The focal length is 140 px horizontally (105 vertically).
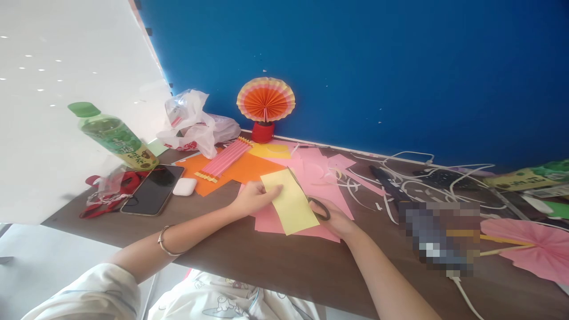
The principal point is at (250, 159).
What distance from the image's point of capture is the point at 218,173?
0.375 m

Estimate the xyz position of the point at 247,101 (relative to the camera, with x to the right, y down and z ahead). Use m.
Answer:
(-0.007, -0.192, 0.352)

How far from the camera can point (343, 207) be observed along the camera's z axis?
0.341m

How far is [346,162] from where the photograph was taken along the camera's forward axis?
18.02 inches

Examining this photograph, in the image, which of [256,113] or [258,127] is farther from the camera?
[258,127]

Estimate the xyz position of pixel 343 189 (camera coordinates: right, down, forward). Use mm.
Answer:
(250, 105, 379)

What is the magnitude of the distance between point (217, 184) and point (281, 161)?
0.205m

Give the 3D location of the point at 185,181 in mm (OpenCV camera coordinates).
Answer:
(-154, 71, 338)

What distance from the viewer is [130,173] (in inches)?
13.43

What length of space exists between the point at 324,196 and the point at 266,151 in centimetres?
22.9

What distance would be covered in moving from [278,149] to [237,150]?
0.137m

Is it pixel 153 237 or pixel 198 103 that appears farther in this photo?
pixel 198 103

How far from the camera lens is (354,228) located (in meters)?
0.243

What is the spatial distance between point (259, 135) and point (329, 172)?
0.257 m

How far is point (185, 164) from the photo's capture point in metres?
0.392

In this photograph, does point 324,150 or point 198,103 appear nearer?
point 198,103

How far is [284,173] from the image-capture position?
289mm

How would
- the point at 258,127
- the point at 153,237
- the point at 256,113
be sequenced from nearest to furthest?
1. the point at 153,237
2. the point at 256,113
3. the point at 258,127

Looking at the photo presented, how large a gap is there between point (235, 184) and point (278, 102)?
0.292 metres

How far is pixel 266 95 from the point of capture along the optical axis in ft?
1.097

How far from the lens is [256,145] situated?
471 millimetres

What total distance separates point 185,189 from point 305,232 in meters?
0.273

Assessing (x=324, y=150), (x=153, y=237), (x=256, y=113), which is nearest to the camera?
(x=153, y=237)
